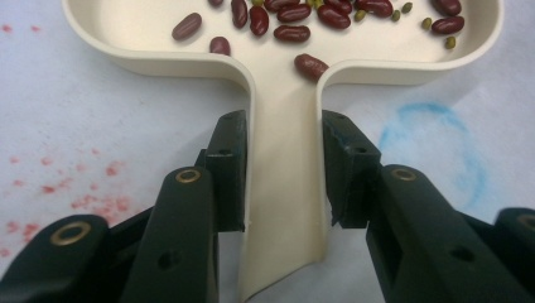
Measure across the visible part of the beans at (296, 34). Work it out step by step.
Actual span ≈ 1.4 cm
Edges: (274, 34), (309, 34)
Span in the image = 309 - 274 = 35 px
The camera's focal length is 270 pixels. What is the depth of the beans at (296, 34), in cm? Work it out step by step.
Depth = focal length * actual span / span in the image = 270 * 1.4 / 35 = 10.8 cm
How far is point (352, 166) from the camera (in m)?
0.071
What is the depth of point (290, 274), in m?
0.092
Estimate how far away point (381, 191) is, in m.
0.068
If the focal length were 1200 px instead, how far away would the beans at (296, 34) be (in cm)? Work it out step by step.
Depth = focal length * actual span / span in the image = 1200 * 1.4 / 35 = 48.0 cm
